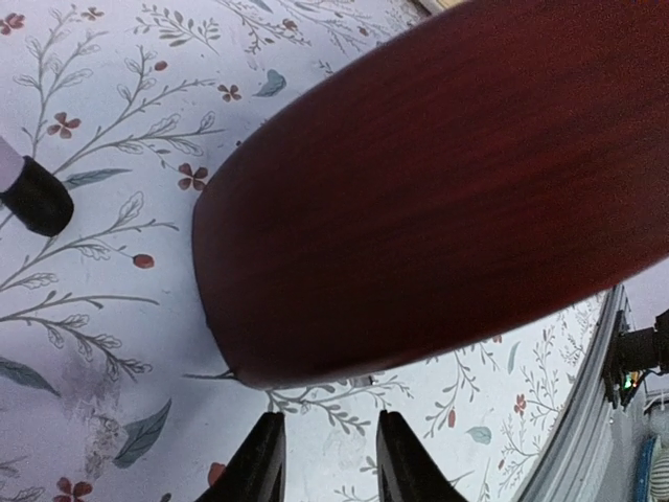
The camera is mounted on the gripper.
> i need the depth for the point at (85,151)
about 116mm
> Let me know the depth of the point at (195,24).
about 166mm
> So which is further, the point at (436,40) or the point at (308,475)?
the point at (308,475)
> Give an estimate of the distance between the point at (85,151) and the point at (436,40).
about 132mm
